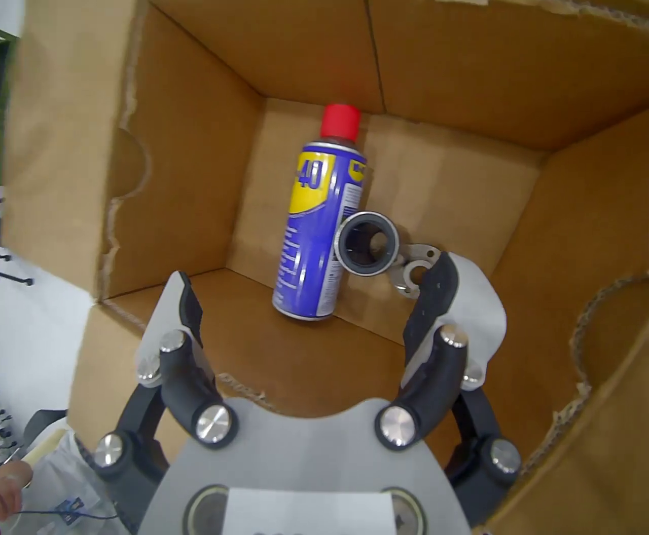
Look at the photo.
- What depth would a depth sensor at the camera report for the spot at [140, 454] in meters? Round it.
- About 0.06 meters from the camera.
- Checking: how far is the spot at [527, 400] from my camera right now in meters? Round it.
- Roughly 0.12 meters from the viewpoint.
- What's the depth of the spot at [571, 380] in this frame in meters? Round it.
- Around 0.10 meters.
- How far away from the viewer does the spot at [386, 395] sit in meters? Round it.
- Depth: 0.18 meters.
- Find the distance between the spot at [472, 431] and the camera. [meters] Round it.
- 0.07 meters from the camera.
